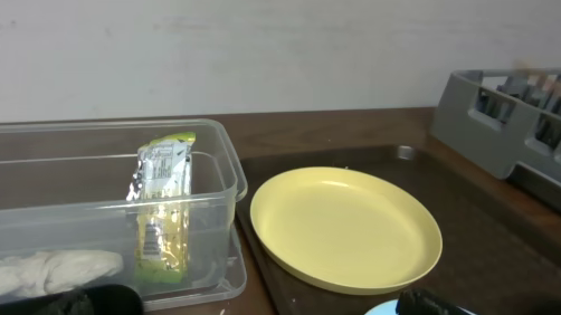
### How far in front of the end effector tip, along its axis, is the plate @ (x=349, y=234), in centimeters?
23.3 centimeters

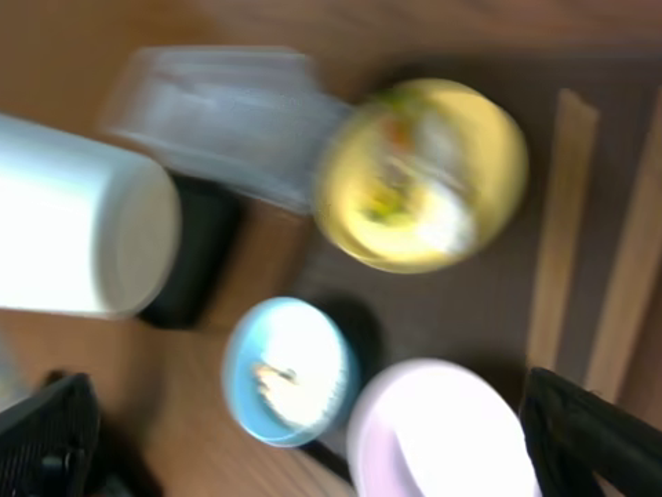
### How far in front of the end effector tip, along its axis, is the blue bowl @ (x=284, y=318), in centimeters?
28.4 centimeters

